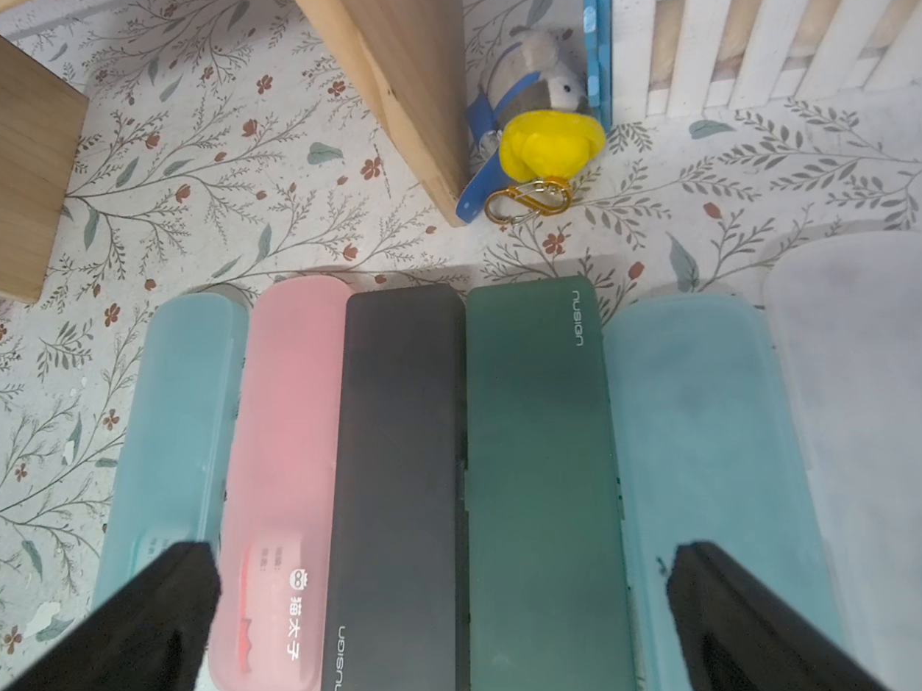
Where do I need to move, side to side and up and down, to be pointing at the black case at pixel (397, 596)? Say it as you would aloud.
one inch left, then six inches down
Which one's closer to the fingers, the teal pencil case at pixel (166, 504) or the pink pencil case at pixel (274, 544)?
the pink pencil case
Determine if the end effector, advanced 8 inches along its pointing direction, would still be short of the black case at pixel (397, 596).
nope
